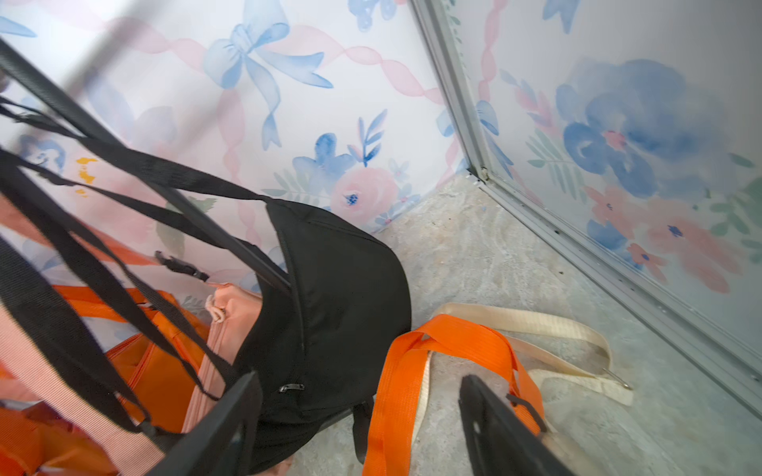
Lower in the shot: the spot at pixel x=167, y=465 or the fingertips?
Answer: The spot at pixel x=167, y=465 is lower in the shot.
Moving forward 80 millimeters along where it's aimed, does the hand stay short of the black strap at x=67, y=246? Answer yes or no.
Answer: Yes.
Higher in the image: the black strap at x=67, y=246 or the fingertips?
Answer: In the image, the black strap at x=67, y=246 appears higher than the fingertips.
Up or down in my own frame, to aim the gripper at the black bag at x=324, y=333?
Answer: The gripper should go down.
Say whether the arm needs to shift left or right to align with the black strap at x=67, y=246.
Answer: It's left for the black strap at x=67, y=246.
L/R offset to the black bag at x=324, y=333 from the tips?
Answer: It's 6.0 centimeters left.
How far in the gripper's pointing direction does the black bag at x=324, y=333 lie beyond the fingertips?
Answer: Something like 22.2 centimeters.
